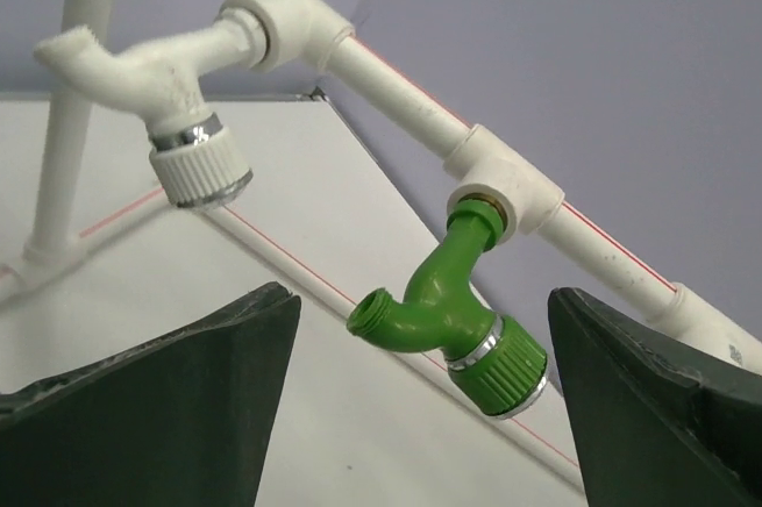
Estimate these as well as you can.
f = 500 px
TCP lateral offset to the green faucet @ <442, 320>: 7 mm to the right
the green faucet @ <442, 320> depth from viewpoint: 195 mm
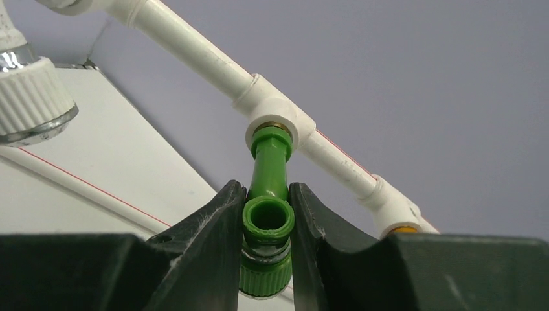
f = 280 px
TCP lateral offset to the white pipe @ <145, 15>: 81 mm to the left
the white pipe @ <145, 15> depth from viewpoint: 181 mm
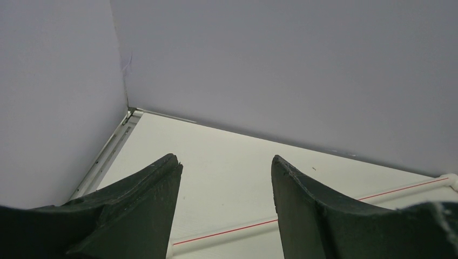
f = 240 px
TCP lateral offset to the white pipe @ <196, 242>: 66 mm to the left
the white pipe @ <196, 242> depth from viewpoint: 455 mm
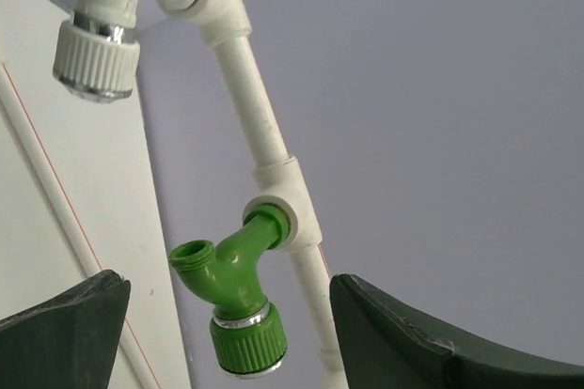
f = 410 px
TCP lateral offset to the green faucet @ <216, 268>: 6 mm to the left
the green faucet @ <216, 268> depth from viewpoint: 181 mm
